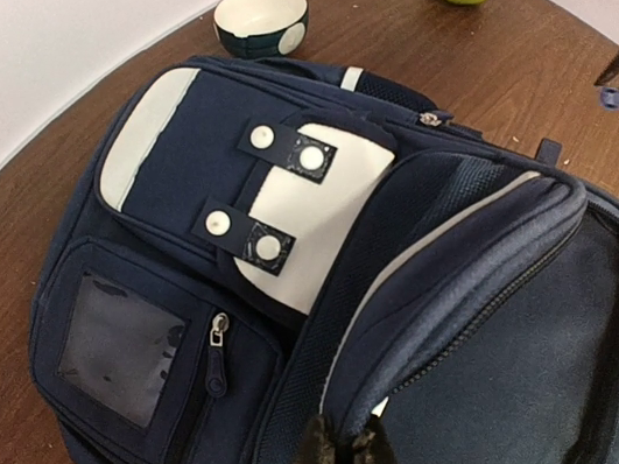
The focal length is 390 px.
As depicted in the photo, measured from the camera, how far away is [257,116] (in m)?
0.251

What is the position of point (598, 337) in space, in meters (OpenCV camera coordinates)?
(0.150, 0.056, 0.162)

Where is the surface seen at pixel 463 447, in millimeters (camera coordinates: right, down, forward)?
(77, 110, 169)

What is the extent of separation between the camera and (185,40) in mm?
481

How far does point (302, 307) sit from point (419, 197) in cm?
8.7

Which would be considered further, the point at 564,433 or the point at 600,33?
the point at 600,33

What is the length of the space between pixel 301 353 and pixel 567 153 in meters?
0.396

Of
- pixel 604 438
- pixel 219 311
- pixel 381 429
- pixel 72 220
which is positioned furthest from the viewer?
pixel 72 220

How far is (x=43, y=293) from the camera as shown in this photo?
0.789 ft

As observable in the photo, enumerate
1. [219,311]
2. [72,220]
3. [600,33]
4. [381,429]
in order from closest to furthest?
[381,429]
[219,311]
[72,220]
[600,33]

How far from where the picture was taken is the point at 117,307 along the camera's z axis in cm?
23.0

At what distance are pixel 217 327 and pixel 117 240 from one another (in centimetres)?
9.6

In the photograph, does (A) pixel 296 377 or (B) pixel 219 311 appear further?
(B) pixel 219 311

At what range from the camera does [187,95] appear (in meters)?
0.263

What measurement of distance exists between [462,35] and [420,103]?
0.292 metres

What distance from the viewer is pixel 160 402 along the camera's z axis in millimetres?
206

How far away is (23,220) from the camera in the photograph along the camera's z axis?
371 mm

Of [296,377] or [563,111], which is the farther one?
[563,111]

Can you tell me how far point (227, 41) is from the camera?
1.351 feet

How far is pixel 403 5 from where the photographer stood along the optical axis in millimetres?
503

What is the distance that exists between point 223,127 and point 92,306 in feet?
0.484

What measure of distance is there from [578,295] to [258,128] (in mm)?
215

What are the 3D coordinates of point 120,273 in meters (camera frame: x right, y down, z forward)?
(-0.124, 0.027, 0.238)
